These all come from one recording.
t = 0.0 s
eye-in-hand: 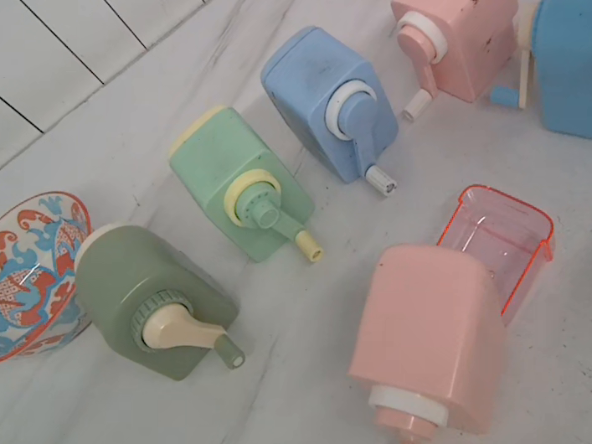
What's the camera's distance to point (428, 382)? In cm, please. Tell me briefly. About 22.7 centimeters.
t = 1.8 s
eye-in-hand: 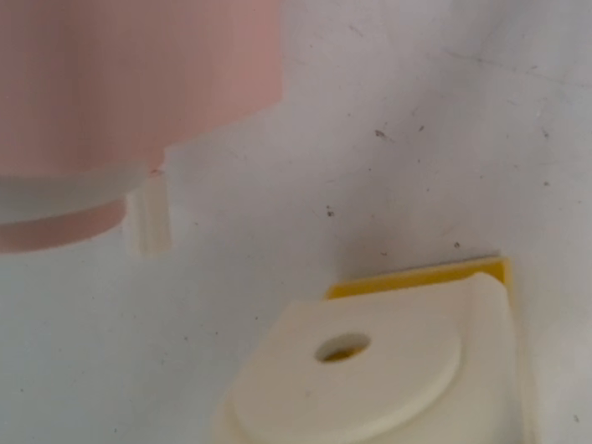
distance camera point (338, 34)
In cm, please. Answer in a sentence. It's roughly 13.1 centimeters from the lens.
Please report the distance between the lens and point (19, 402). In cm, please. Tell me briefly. Depth: 20.0 centimeters.
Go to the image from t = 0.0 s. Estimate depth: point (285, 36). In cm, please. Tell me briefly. Maybe 47.7 centimeters.
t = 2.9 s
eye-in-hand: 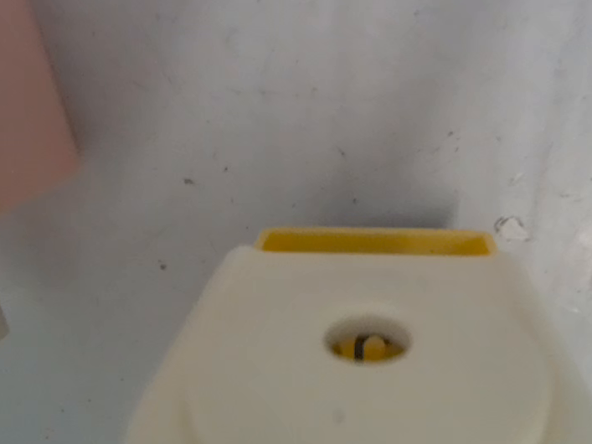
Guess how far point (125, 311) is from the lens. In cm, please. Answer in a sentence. It's about 15.4 centimeters away.
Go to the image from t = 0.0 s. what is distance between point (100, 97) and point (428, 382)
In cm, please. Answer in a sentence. The distance is about 43.2 centimeters.
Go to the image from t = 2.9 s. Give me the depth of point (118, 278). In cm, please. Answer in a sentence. It's roughly 15.1 centimeters from the lens.
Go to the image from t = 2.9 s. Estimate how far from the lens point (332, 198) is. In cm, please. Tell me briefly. Around 12.9 centimeters.
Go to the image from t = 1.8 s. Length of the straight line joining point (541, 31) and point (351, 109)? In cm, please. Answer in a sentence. That's roughly 4.6 centimeters.
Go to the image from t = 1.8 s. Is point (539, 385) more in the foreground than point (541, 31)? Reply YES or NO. NO.
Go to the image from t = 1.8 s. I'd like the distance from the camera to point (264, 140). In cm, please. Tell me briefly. Roughly 14.5 centimeters from the viewpoint.
